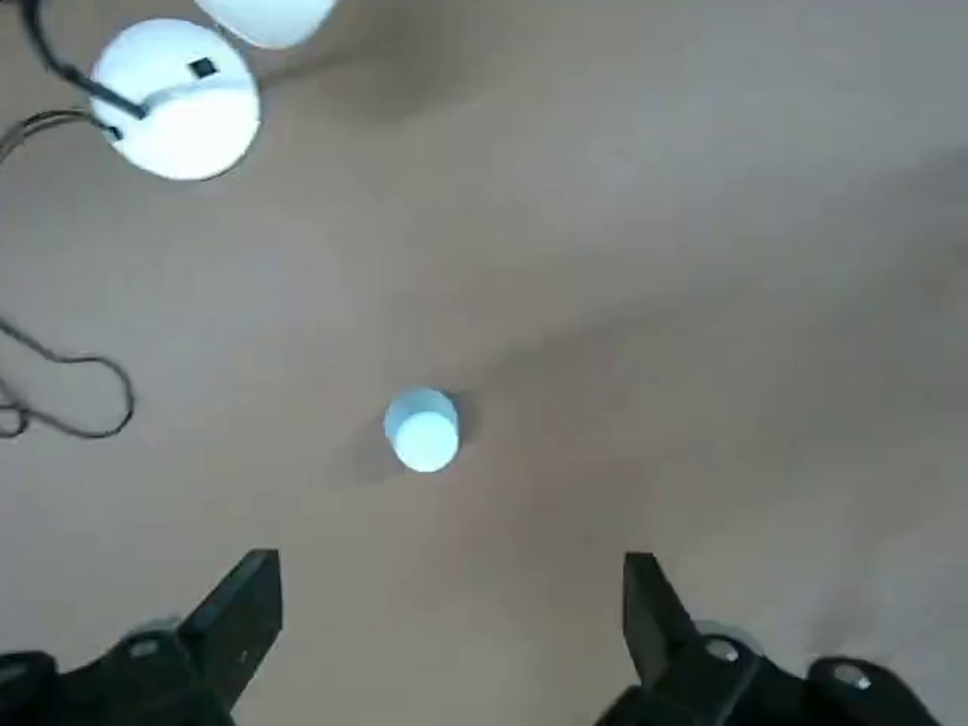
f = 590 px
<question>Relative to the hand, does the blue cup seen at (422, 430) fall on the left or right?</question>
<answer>left</answer>
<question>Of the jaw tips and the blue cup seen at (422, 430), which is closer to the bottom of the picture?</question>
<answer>the jaw tips</answer>
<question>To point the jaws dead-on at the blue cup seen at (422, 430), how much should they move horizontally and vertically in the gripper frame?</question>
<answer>2.2 inches to the left, 2.0 inches down</answer>
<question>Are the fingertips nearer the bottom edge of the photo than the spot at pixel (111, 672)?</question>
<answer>no</answer>
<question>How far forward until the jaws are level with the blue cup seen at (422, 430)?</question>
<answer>around 14.8 inches</answer>
